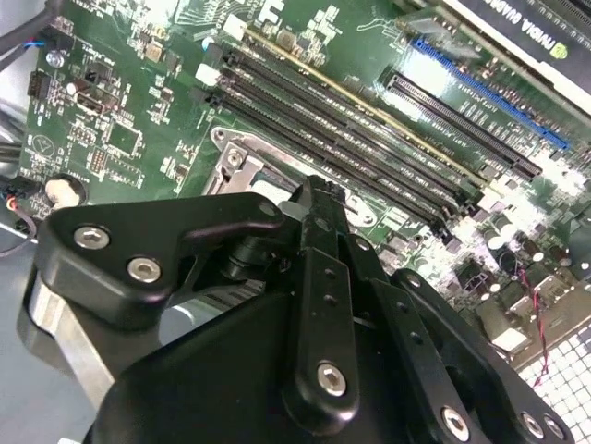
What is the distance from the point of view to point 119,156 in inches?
8.00

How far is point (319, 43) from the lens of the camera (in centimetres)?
16.7

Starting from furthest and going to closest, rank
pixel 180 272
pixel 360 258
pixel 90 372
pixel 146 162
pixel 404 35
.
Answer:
1. pixel 146 162
2. pixel 404 35
3. pixel 360 258
4. pixel 180 272
5. pixel 90 372

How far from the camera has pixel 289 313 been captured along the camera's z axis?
82 mm

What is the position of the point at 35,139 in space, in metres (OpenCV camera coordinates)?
(-0.144, -0.045, 0.202)

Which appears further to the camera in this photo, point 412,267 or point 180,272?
point 412,267

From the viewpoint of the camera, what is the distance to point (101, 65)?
180 millimetres

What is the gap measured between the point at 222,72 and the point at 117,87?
0.059m

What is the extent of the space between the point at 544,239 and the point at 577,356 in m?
0.063

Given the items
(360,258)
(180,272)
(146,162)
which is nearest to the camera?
(180,272)

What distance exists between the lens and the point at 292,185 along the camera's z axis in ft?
0.649

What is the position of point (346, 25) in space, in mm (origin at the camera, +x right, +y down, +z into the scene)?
(24, -87, 163)

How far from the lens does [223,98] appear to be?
0.176m

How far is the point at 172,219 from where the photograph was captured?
0.086 m

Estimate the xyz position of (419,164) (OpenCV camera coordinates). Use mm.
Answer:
(65, -29, 189)

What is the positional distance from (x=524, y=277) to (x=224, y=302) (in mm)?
178

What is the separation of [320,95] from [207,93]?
0.175 feet

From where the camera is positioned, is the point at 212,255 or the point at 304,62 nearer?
the point at 212,255

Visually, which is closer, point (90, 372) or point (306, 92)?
point (90, 372)

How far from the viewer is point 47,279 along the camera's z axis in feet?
0.222

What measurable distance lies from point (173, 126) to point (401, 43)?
0.392 ft

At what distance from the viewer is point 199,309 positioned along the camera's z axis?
25.3cm

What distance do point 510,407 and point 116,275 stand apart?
86 mm
